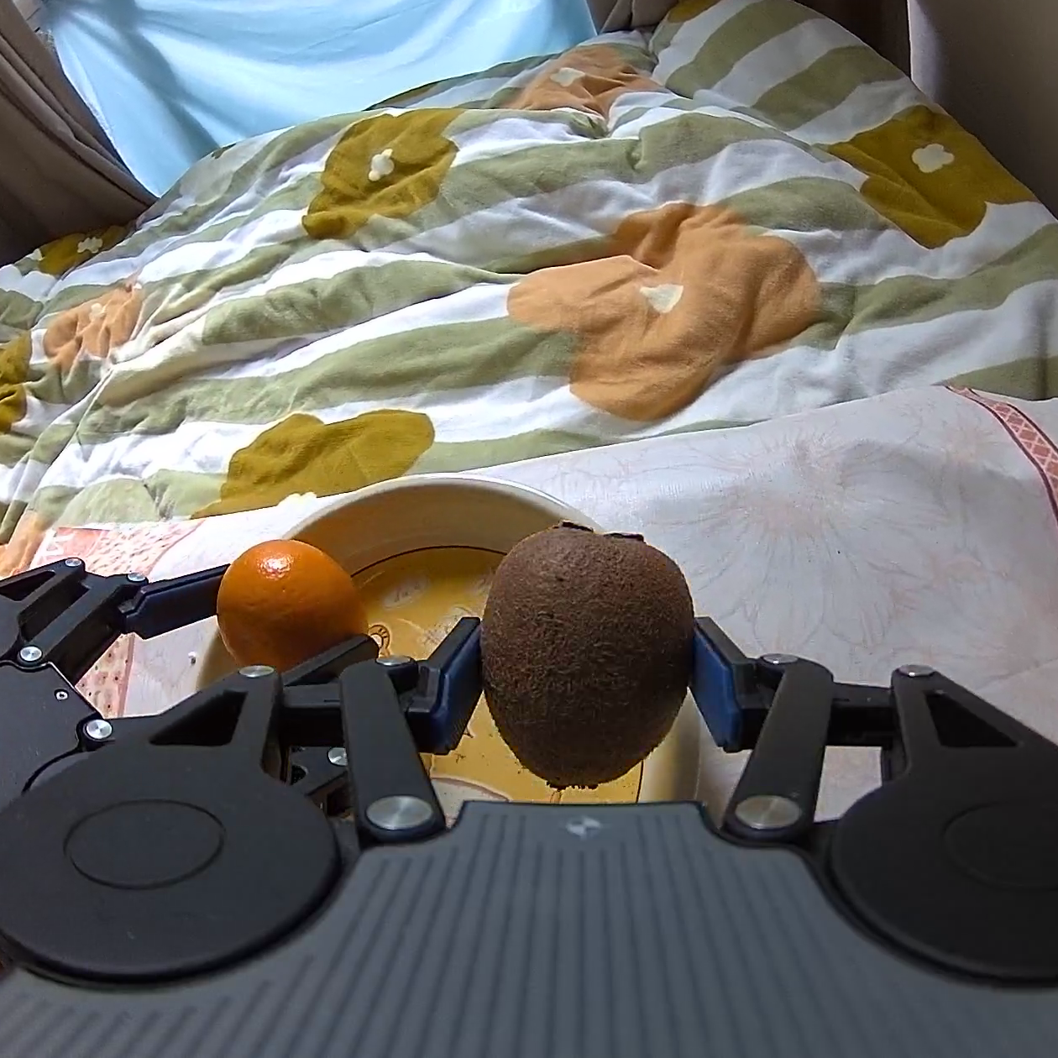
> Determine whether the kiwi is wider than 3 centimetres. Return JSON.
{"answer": true}
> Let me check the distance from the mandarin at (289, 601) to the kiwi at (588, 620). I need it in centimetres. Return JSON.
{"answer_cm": 11.7}
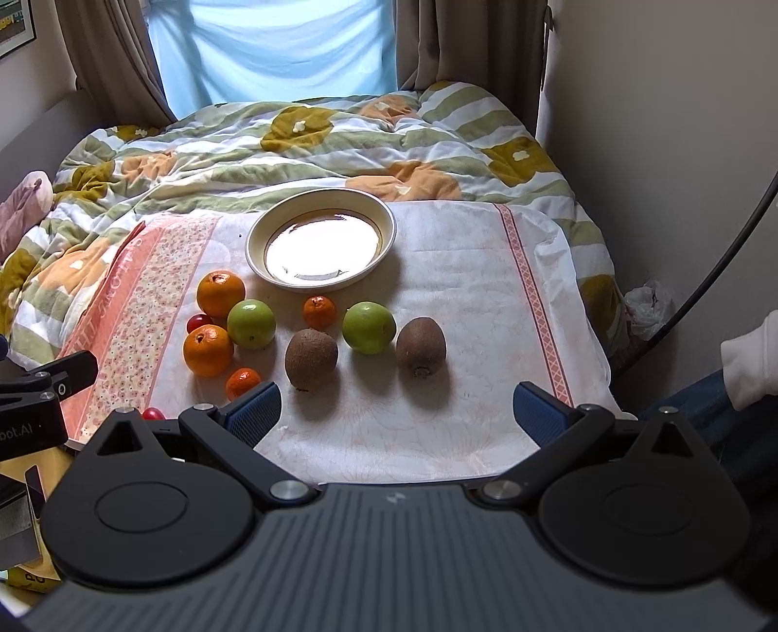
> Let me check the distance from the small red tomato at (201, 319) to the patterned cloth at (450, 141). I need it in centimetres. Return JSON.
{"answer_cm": 84.2}
